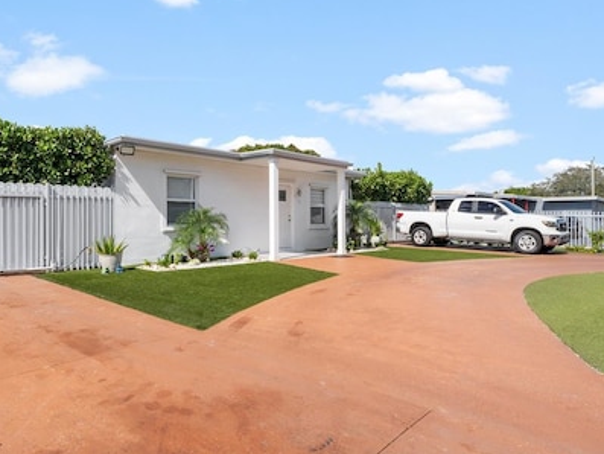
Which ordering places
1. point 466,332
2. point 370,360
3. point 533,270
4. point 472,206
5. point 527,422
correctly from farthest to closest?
point 472,206, point 533,270, point 466,332, point 370,360, point 527,422

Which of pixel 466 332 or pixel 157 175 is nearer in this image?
pixel 466 332

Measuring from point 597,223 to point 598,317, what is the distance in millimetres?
13301

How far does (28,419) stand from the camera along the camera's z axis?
344 cm

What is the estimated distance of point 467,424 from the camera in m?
3.78

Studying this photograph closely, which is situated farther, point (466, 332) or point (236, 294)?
point (236, 294)

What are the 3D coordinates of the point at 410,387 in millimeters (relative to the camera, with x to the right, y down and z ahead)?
(990, 1490, 4481)

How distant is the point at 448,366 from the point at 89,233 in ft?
28.8

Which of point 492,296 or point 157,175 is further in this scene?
point 157,175

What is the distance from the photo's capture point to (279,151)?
1271 centimetres

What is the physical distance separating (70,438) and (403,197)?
1957cm

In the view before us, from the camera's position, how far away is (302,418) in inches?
146

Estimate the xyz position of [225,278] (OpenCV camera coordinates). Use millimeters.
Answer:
(-1655, 1082, 9860)

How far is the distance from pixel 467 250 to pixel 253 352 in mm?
13474

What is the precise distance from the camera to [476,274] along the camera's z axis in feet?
35.3

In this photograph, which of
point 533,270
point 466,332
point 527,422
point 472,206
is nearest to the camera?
point 527,422

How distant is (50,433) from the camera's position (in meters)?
3.25

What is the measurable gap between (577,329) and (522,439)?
345cm

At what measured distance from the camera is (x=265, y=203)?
595 inches

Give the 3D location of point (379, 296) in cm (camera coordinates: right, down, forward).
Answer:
(136, 122, 846)

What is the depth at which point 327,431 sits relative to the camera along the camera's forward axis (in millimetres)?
3510

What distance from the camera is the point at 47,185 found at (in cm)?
1004

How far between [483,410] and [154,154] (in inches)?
397
